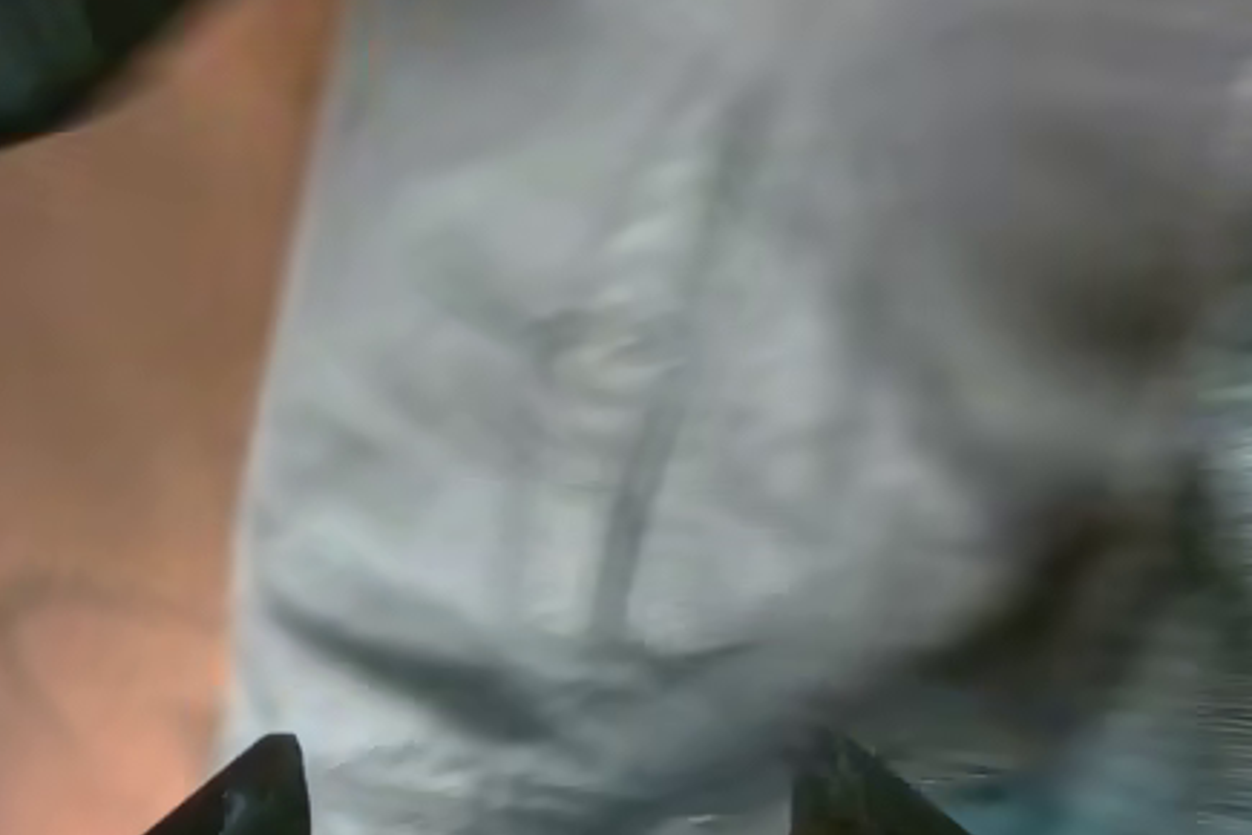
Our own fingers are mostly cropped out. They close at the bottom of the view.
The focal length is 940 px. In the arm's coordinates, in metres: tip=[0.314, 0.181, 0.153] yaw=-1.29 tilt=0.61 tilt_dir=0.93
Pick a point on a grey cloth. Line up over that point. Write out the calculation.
Grey cloth: pixel (870, 393)
Where the gripper would land: (786, 625)
Error right in the image ≈ 0.022 m
Error up in the image ≈ 0.059 m
Image right, in the arm's axes = (cos(yaw), sin(yaw)) = (cos(-1.29), sin(-1.29)) = (0.277, -0.961)
Image up, in the arm's axes = (-sin(yaw), cos(yaw)) = (0.961, 0.277)
Move = error right × image right + error up × image up = 0.022 × (0.277, -0.961) + 0.059 × (0.961, 0.277) = (0.063, -0.005) m
New position = tip + move = (0.314, 0.181) + (0.063, -0.005) = (0.377, 0.176) m
Length of the move = √(0.063² + (-0.005)²) = 0.063 m
Already lined up (within 0.02 m)? 0.063 ≥ 0.02, so no
